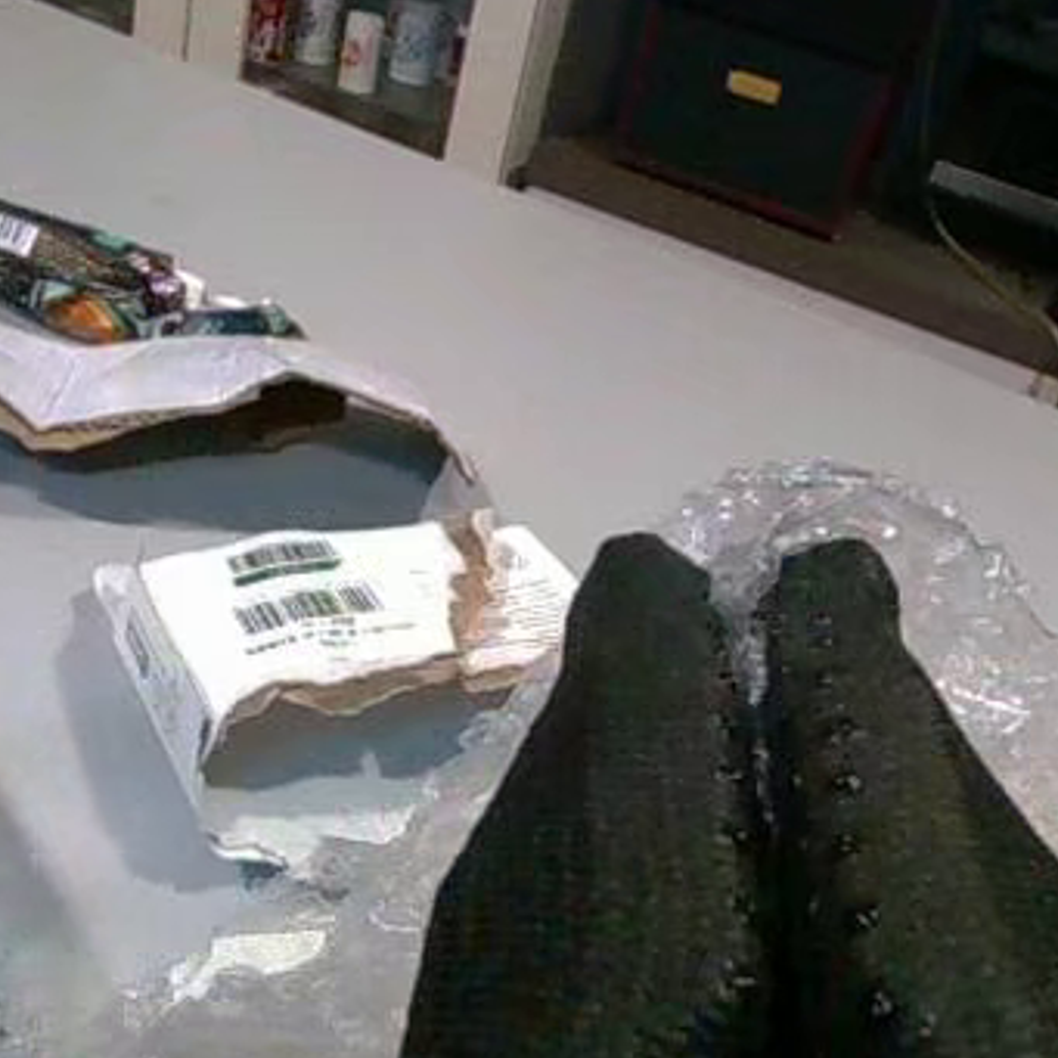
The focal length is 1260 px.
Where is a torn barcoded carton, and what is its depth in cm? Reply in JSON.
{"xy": [308, 646], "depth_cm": 25.7}
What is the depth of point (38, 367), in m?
0.374
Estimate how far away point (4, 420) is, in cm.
32.4
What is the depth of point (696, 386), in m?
0.529
